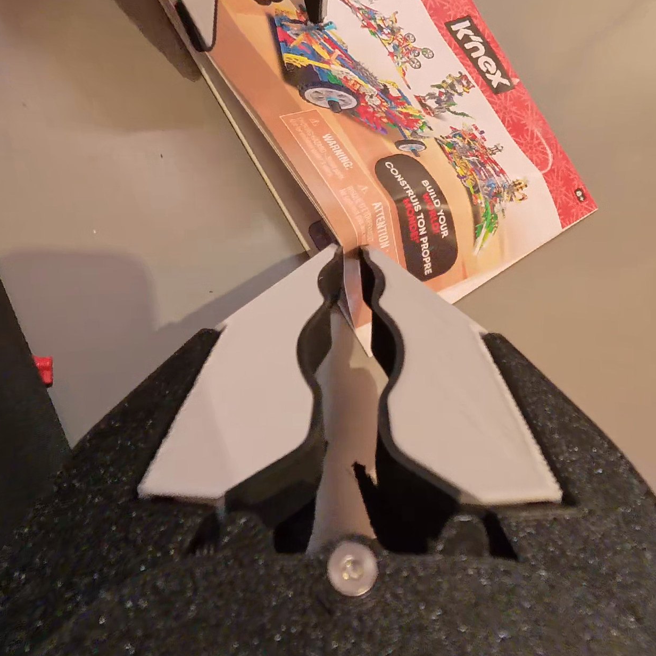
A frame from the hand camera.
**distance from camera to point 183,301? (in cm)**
approx. 15.1 centimetres

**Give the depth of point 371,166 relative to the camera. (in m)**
approx. 0.157 metres

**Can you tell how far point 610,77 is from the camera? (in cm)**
approx. 22.0 centimetres

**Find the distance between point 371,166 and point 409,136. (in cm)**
approx. 3.1 centimetres

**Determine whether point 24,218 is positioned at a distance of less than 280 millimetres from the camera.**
yes

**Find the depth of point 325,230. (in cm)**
approx. 16.6 centimetres

